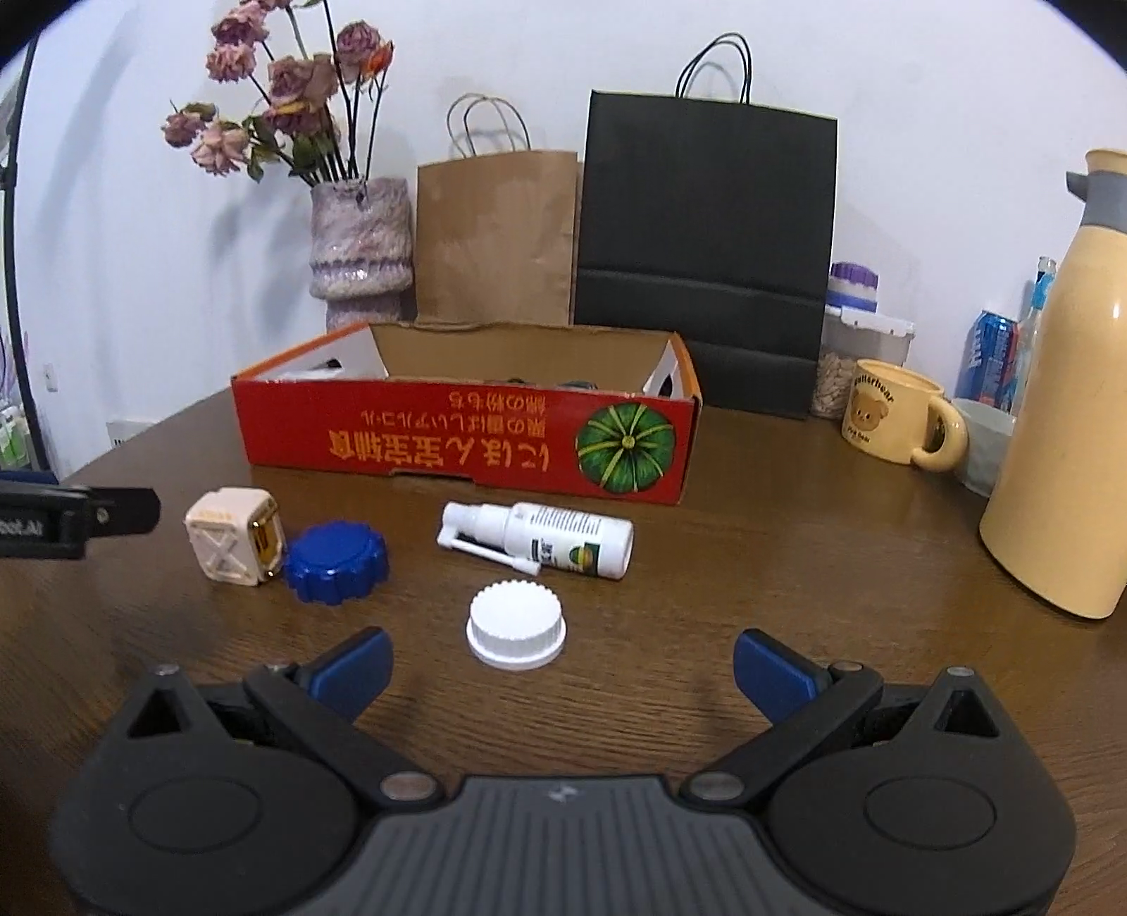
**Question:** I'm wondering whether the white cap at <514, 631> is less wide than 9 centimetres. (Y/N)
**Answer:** Y.

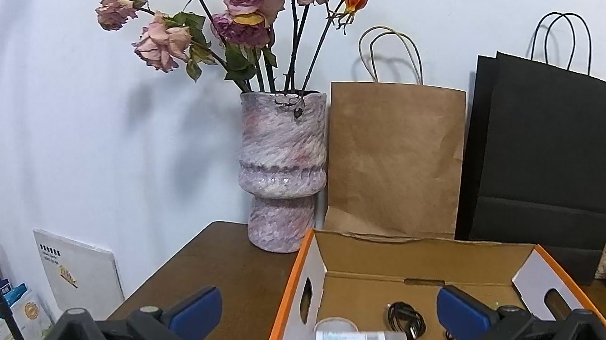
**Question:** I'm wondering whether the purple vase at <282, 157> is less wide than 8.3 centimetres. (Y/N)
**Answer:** N.

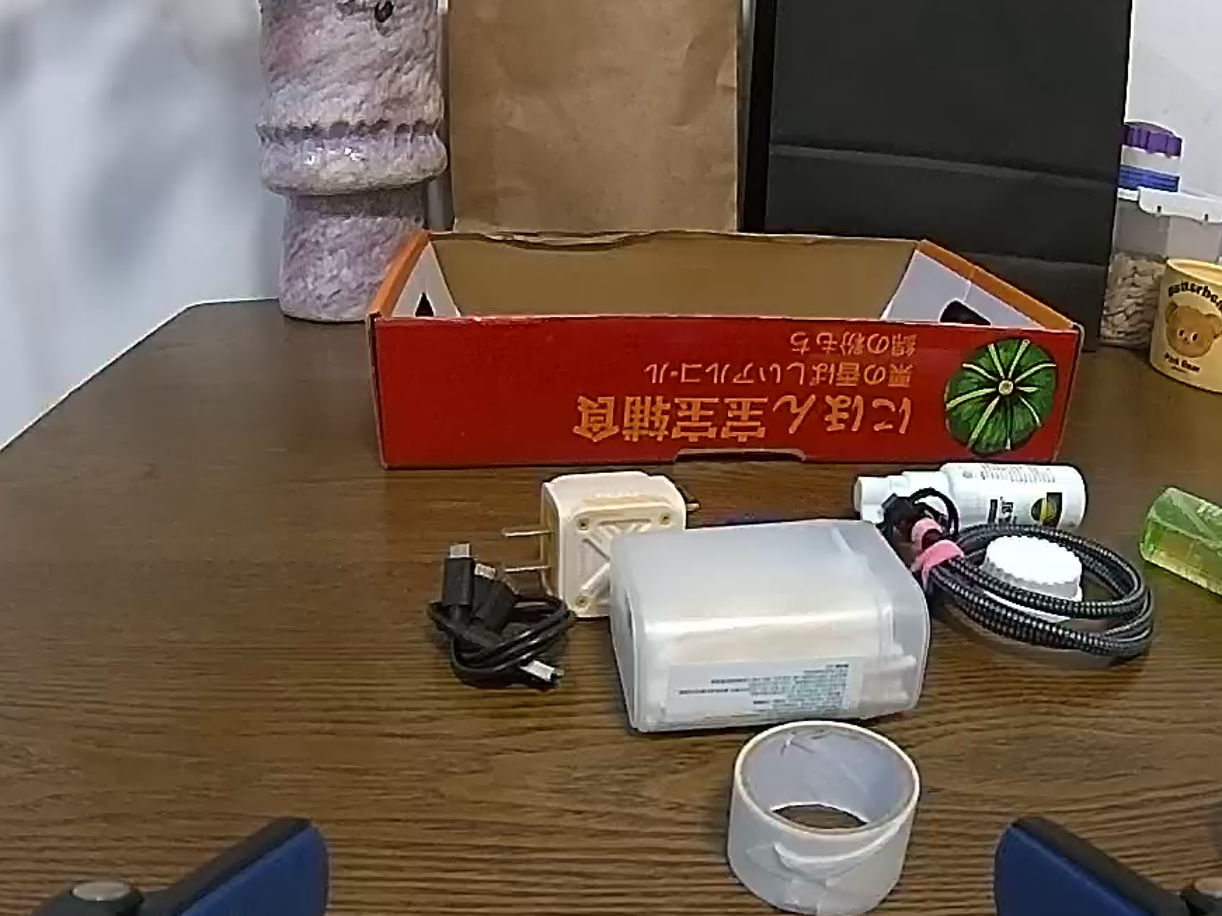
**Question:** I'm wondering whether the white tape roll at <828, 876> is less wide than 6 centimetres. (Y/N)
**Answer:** Y.

